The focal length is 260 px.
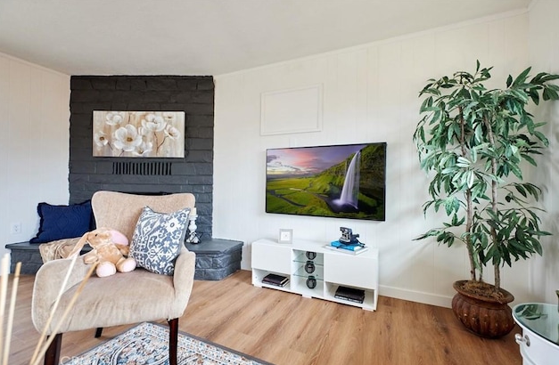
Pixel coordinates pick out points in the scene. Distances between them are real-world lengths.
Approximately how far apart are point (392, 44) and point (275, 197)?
177cm

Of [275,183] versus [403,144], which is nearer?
[403,144]

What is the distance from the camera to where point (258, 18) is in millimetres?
2023

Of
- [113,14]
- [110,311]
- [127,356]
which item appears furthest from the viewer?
[113,14]

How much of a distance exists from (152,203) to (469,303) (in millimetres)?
2254

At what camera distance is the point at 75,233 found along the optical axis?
279cm

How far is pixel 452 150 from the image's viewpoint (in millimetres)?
2032

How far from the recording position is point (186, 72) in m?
2.99

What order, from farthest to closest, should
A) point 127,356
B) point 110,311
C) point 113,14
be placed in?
point 113,14 > point 127,356 > point 110,311

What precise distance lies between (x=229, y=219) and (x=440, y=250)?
6.85ft

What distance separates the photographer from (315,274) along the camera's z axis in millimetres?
2405

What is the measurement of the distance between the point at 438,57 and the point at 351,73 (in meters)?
0.69

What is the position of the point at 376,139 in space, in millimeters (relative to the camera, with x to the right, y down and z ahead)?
(865, -384, 2283)

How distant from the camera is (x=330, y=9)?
75.5 inches

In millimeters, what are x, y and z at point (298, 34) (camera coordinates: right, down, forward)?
(163, -1285, 2230)

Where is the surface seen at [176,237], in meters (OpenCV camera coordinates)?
(-0.63, 0.34, 1.58)

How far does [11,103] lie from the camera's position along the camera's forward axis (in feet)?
8.73

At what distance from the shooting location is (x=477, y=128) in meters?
1.63

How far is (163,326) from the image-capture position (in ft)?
5.81

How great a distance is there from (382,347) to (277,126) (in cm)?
208

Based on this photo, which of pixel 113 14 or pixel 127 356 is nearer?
pixel 127 356

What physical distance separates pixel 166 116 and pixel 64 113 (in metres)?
1.27

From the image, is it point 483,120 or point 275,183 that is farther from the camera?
point 275,183
